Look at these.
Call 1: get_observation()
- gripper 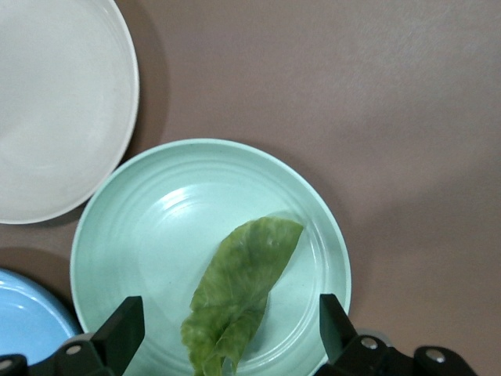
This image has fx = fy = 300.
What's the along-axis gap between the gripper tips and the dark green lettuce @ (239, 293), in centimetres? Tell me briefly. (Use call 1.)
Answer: Looks like 3.9 centimetres.
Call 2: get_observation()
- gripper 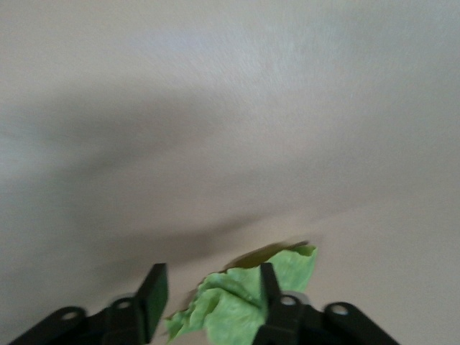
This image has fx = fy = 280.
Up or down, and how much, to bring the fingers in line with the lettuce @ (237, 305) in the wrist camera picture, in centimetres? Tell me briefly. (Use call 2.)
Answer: Moving 5.7 centimetres down aligns it.
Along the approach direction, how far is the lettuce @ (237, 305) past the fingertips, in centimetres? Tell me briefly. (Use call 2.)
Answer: That'd be 5.9 centimetres.
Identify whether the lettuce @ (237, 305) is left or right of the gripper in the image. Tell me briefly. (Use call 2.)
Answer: I'm going with right.
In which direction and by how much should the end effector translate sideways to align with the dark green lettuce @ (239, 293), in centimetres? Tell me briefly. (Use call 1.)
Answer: 0.2 centimetres to the right, approximately.
